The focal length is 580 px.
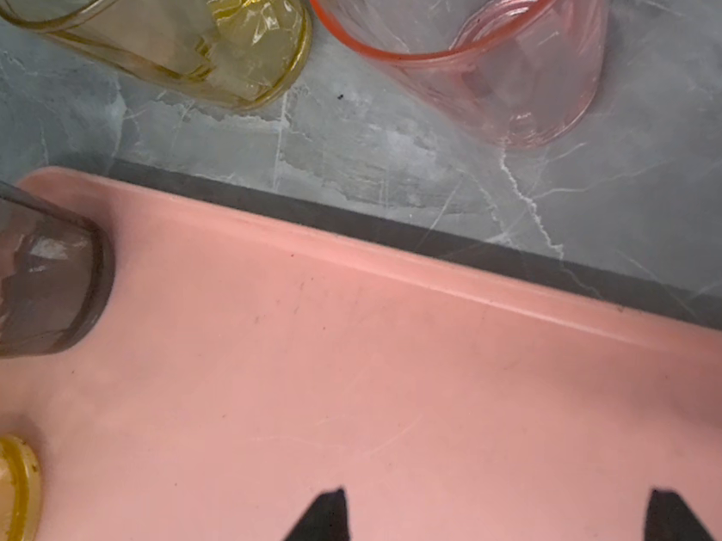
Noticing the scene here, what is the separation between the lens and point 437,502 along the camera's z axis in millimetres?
206

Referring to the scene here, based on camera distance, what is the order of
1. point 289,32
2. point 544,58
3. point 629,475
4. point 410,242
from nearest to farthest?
1. point 544,58
2. point 629,475
3. point 410,242
4. point 289,32

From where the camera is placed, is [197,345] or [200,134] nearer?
[197,345]

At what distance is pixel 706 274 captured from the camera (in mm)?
175

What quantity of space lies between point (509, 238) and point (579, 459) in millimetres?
74

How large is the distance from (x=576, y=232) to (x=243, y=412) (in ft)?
0.476

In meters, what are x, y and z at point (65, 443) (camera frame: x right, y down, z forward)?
(-0.119, 0.066, 0.291)

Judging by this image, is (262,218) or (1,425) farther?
(1,425)

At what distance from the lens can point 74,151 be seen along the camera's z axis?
0.332m

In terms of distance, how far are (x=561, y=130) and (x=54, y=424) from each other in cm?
24.7

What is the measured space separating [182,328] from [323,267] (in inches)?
2.75

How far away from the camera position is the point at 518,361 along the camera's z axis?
199mm

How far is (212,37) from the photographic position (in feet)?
0.744

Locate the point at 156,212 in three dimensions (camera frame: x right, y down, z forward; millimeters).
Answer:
(-89, -27, 291)

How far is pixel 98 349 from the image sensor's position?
29.3cm

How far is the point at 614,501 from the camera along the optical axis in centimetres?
17.8

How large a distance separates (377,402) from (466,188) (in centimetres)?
8.2

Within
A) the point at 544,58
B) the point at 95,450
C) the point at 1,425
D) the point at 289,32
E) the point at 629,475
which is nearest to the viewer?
the point at 544,58

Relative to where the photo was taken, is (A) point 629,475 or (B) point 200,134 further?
(B) point 200,134

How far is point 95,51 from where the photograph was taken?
0.716 ft

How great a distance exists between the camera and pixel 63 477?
0.288 metres

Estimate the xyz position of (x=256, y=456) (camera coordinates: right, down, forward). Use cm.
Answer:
(-3.5, 6.4, 24.4)

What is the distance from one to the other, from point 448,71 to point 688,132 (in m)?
0.104
